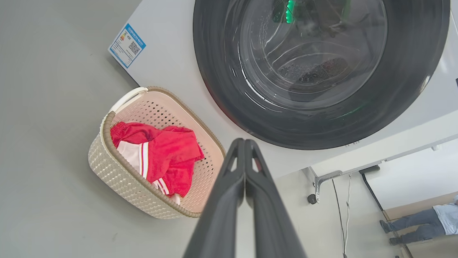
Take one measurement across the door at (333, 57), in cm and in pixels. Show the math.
Physical span ≈ 48.5 cm
Endpoints: (196, 57), (440, 57)
Span in the image = 440 - 196 = 244 px
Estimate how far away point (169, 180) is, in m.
0.477
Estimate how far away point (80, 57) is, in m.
0.454
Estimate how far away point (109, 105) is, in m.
0.469
